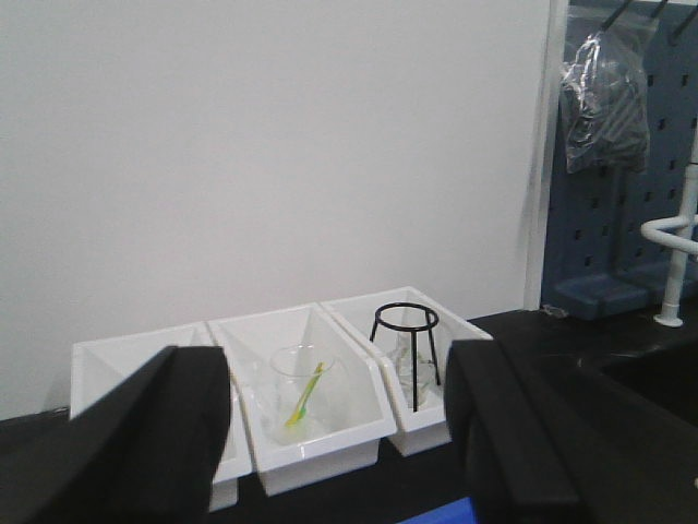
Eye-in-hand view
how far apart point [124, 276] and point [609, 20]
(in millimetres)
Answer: Roughly 822 millimetres.
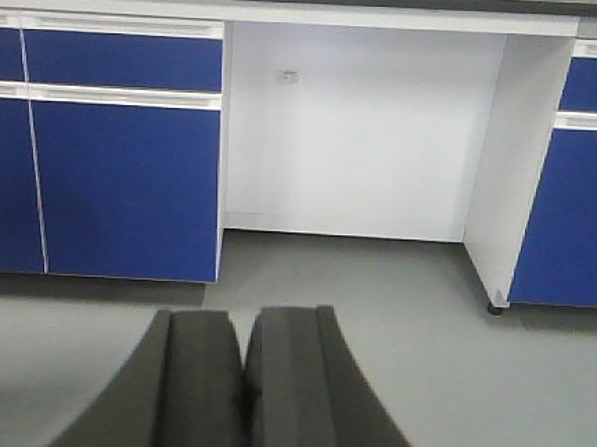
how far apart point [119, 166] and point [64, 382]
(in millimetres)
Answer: Roughly 441 millimetres.
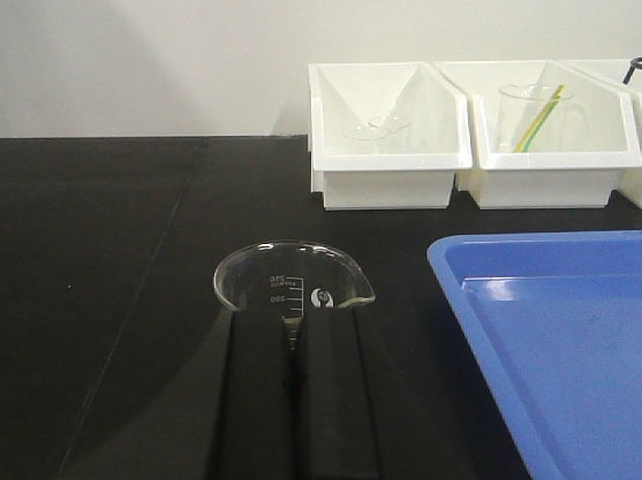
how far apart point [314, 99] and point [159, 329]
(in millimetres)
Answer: Roughly 276 millimetres.
